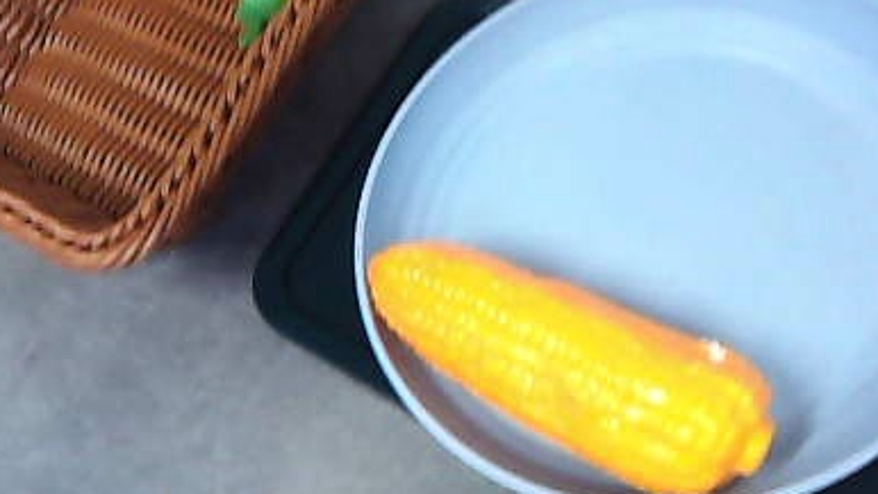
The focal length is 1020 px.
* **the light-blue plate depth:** 14.2 inches
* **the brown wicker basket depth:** 18.2 inches
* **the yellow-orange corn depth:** 11.5 inches
